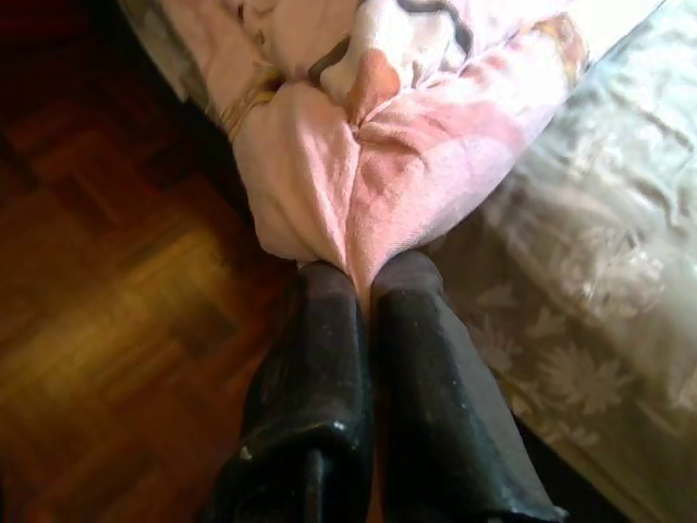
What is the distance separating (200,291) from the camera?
77.7 centimetres

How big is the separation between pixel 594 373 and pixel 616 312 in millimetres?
79

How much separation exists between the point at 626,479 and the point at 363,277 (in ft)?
1.912

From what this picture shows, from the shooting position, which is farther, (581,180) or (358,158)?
(581,180)

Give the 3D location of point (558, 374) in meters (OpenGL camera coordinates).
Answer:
(0.238, -0.129, -0.477)

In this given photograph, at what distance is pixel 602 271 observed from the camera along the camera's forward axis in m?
0.399

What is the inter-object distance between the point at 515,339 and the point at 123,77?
0.826 meters

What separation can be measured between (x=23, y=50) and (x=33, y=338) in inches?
21.00

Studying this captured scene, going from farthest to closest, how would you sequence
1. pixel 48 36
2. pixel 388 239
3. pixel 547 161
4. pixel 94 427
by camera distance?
pixel 48 36, pixel 94 427, pixel 547 161, pixel 388 239

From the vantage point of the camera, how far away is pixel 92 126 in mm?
811

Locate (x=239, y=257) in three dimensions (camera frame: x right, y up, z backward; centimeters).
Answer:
(-18.8, -0.1, -79.5)

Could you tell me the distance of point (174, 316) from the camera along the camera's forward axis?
0.766 metres

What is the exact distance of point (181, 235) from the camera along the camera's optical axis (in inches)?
31.24

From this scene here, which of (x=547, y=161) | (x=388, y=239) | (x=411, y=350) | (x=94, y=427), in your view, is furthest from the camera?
(x=94, y=427)

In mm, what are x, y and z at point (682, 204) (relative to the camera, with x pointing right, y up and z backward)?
(338, 53, -428)

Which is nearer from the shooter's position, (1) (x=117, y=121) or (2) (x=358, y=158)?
(2) (x=358, y=158)

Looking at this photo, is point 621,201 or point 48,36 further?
point 48,36

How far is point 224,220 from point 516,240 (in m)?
0.553

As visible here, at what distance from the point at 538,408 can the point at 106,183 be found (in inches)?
31.22

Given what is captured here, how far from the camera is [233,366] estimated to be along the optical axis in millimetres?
757

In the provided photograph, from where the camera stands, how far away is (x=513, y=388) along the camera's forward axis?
0.544 metres

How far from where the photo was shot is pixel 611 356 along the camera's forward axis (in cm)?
41.4

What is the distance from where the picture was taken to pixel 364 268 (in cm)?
7.9
